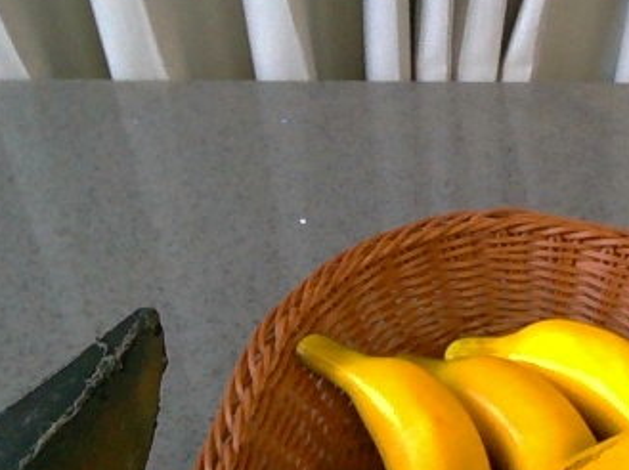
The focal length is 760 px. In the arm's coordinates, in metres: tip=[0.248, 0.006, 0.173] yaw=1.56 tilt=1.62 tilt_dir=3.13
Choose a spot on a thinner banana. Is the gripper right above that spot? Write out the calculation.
Thinner banana: at (534, 430)
Spot straight below the gripper: below the picture
Offset right in the picture ≈ 0.033 m
Offset up in the picture ≈ 0.139 m
Picture right, in the arm's axes = (cos(yaw), sin(yaw)) = (cos(1.56), sin(1.56)) = (0.011, 1.000)
Picture up, in the arm's axes = (-sin(yaw), cos(yaw)) = (-1.000, 0.011)
Move = offset right * picture right + offset up * picture up = 0.033 * (0.011, 1.000) + 0.139 * (-1.000, 0.011) = (-0.139, 0.035) m
Target = tip + move = (0.248, 0.006) + (-0.139, 0.035) = (0.109, 0.041) m
Distance to move = sqrt((-0.139)^2 + 0.035^2) = 0.143 m
Lined up (within 0.02 m)? 0.143 >= 0.02, so no
